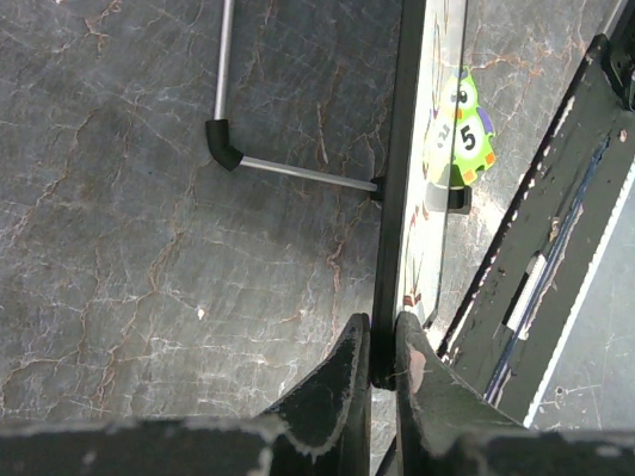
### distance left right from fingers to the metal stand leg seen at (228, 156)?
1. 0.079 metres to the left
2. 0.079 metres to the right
1

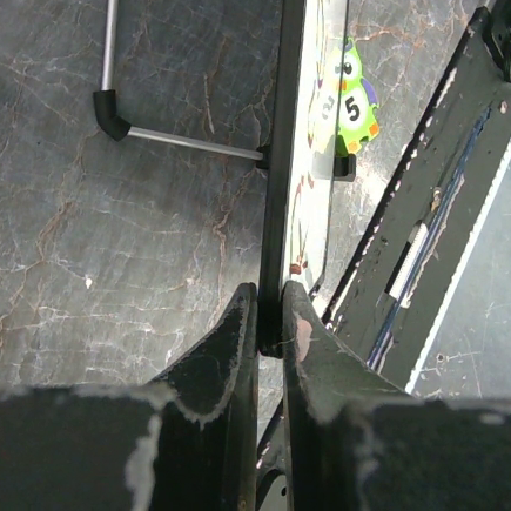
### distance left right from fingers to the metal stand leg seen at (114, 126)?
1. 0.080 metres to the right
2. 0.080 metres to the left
2

